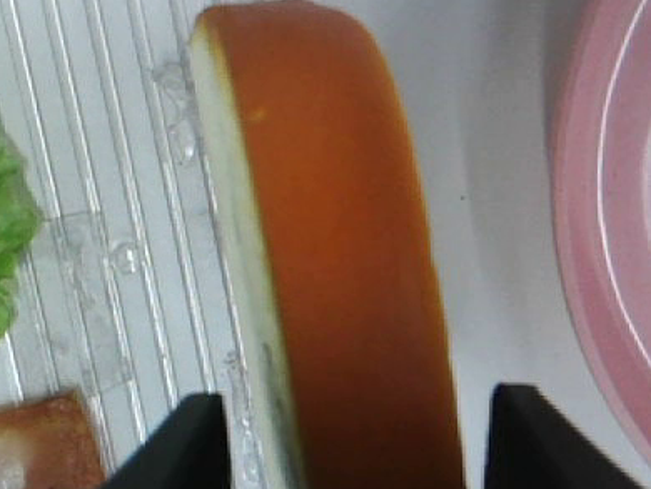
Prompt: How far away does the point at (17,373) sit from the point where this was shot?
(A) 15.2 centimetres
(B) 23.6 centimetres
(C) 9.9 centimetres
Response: (B)

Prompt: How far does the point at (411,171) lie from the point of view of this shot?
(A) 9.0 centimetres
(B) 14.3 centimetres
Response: (A)

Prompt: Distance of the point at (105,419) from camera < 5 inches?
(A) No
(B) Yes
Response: (A)

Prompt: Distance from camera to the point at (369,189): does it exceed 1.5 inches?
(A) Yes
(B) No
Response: (A)

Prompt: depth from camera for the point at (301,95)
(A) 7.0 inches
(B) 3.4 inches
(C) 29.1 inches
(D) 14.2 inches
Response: (B)

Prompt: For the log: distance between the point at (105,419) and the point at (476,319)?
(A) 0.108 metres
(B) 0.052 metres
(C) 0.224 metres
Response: (A)

